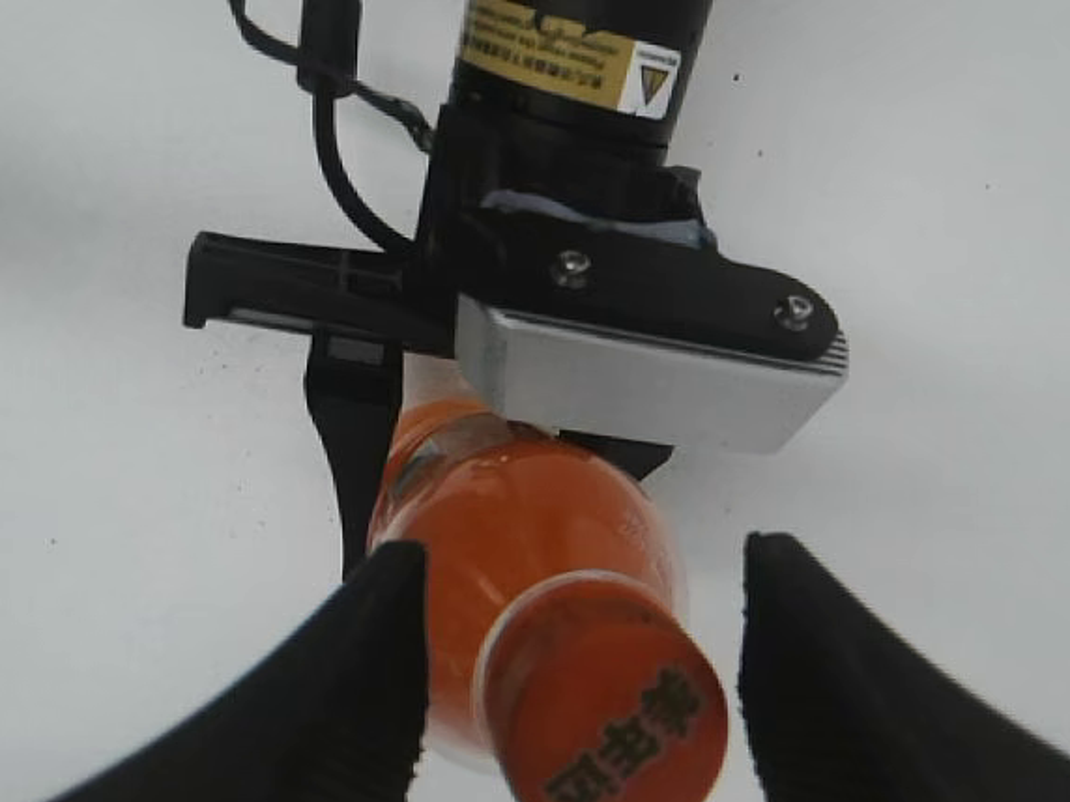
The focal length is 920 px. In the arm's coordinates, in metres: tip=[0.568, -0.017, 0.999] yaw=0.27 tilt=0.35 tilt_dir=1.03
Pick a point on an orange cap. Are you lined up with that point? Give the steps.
Orange cap: pixel (607, 731)
Going straight down, the gripper lands at: (592, 608)
Gap right in the picture ≈ -0.002 m
Gap up in the picture ≈ -0.011 m
Picture right, in the arm's axes = (cos(yaw), sin(yaw)) = (cos(0.27), sin(0.27)) = (0.964, 0.267)
Picture up, in the arm's axes = (-sin(yaw), cos(yaw)) = (-0.267, 0.964)
Move = gap right × picture right + gap up × picture up = -0.002 × (0.964, 0.267) + (-0.011) × (-0.267, 0.964) = (0.001, -0.011) m
New position = tip + move = (0.568, -0.017) + (0.001, -0.011) = (0.569, -0.028) m
Distance to move = √(0.001² + (-0.011)²) = 0.011 m
Lined up (within 0.02 m)? 0.011 < 0.02, so yes
